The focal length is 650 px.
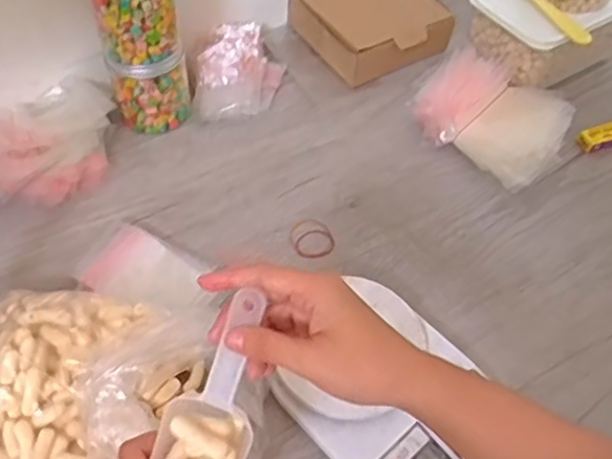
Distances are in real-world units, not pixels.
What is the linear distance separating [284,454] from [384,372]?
0.756 ft

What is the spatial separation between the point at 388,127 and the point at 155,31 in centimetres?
29.7

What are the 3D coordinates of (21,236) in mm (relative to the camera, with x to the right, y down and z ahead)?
(-307, 7, 680)

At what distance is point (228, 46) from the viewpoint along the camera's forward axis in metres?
0.807

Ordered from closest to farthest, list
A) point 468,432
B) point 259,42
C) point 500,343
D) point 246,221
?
point 468,432 < point 500,343 < point 246,221 < point 259,42

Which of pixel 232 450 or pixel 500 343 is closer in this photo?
pixel 232 450

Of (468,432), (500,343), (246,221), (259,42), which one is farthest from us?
(259,42)

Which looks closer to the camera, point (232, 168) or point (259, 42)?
point (232, 168)

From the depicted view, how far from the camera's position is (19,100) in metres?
0.742

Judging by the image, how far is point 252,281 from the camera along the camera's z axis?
0.378 metres

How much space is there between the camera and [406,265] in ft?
2.233

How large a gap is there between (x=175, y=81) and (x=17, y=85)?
0.605ft

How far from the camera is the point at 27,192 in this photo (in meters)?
0.698

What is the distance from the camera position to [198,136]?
78.5 centimetres

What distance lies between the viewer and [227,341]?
373 millimetres

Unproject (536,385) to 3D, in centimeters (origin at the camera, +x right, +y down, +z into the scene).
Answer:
(21.5, 14.5, 62.8)

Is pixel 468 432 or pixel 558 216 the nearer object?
pixel 468 432

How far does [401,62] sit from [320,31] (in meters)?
0.113

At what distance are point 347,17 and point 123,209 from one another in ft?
1.233

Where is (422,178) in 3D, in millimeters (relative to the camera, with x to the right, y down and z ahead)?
(132, -59, 752)

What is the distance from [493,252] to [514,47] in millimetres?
269

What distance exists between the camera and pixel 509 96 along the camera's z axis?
0.770 metres

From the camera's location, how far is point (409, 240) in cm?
70.6
